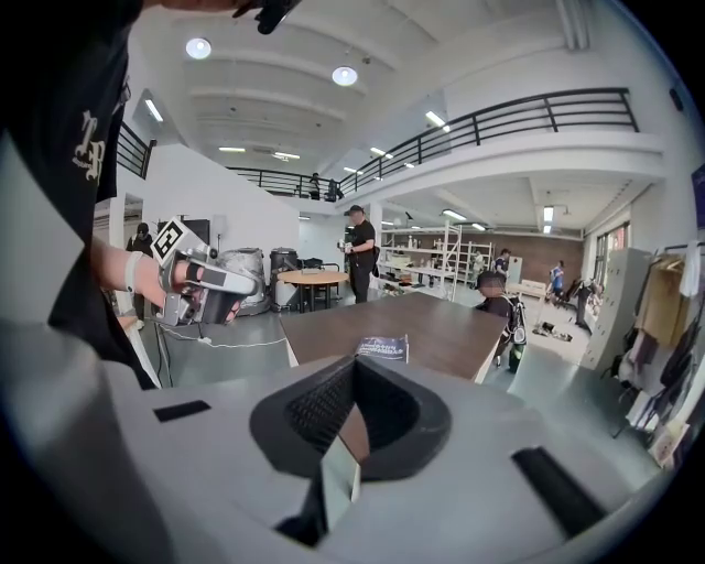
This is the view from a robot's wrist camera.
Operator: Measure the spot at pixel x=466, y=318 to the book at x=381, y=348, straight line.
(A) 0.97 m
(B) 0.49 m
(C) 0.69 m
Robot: (C) 0.69 m
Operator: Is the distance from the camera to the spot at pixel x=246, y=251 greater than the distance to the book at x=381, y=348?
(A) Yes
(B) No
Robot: (A) Yes
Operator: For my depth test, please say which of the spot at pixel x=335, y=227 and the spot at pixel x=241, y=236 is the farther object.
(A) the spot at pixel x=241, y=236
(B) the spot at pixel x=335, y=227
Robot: (B) the spot at pixel x=335, y=227
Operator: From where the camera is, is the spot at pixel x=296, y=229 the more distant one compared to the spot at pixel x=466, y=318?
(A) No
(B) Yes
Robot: (B) Yes
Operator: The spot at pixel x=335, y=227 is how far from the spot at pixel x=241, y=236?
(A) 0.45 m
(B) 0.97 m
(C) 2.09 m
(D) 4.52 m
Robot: (D) 4.52 m
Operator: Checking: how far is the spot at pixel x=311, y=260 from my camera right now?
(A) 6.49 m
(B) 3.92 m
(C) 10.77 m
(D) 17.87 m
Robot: (B) 3.92 m
